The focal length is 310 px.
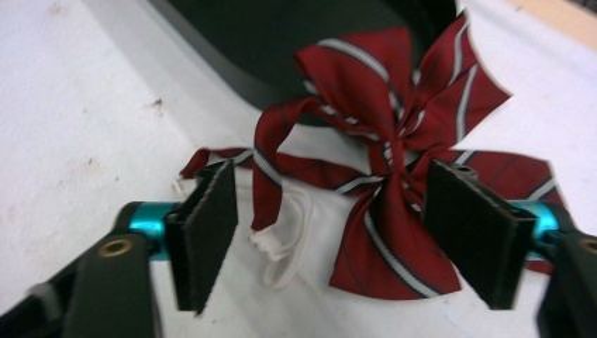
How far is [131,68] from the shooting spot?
0.199m

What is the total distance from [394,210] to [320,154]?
5.2 centimetres

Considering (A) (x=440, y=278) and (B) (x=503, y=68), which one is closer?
(A) (x=440, y=278)

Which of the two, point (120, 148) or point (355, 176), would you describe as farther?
point (120, 148)

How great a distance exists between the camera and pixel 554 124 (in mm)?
179

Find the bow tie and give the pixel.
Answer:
(393,127)

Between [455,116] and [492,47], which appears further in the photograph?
[492,47]

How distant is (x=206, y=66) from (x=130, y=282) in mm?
172

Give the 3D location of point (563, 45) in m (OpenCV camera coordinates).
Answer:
(0.180, -0.083, 0.207)

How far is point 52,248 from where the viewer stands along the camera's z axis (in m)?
0.148

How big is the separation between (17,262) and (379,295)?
0.561ft

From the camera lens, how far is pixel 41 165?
0.552 feet

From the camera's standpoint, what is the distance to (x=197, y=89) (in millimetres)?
191

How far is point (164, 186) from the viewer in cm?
16.2

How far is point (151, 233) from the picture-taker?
7.0 cm

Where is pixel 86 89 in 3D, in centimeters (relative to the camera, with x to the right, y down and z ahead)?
(-13.3, -5.0, 19.2)

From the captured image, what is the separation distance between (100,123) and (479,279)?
20.1 cm

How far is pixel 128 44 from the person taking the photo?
20.8cm
